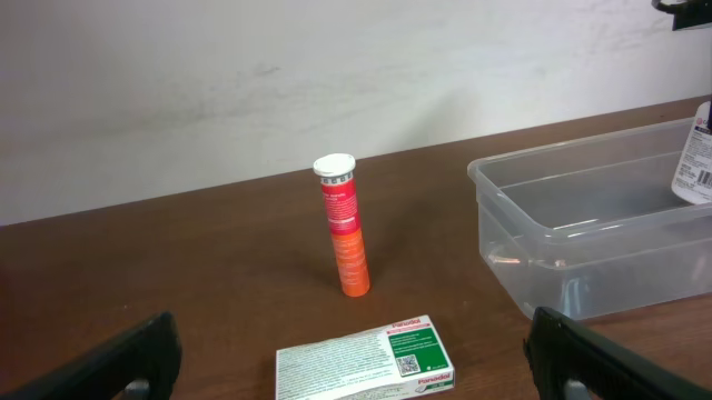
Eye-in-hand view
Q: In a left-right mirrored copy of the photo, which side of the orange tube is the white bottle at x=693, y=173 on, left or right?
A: Left
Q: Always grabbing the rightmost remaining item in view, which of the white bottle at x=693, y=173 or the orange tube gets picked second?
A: The orange tube
